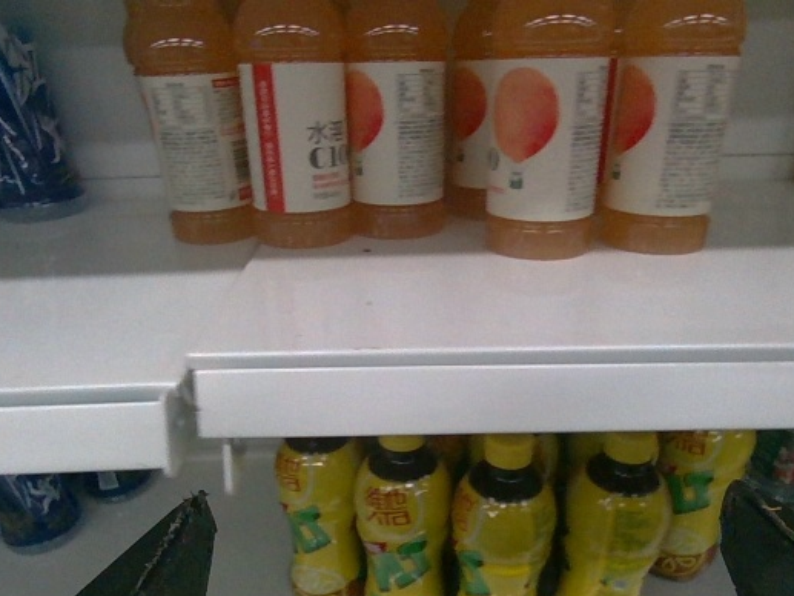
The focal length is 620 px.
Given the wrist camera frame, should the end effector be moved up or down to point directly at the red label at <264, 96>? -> That's a move up.
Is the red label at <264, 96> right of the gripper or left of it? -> My answer: left.
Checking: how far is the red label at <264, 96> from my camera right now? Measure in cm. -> It's roughly 35.0 cm from the lens.
